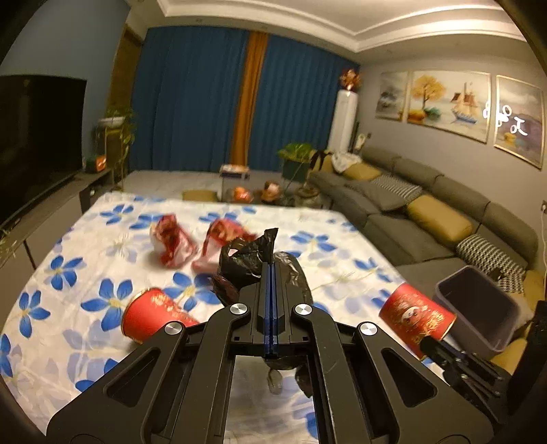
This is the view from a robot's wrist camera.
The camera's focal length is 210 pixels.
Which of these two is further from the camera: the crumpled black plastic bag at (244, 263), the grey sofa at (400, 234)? The grey sofa.
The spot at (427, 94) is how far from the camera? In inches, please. Roughly 64.4in.
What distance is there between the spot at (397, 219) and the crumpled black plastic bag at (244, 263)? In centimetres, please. Roughly 178.4cm.
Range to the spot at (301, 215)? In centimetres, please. Roughly 61.9cm.
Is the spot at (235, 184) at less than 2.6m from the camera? Yes.
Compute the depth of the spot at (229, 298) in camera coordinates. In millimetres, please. Roughly 126mm.
